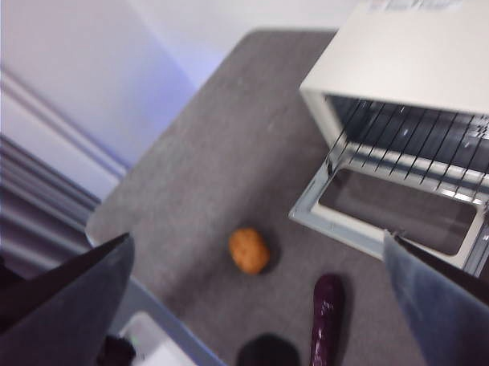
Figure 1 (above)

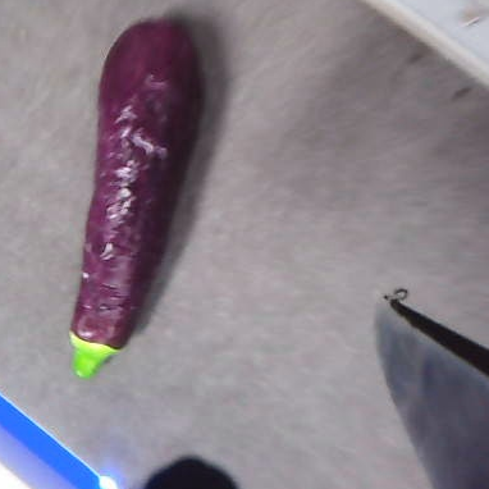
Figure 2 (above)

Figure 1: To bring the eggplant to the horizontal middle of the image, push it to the left.
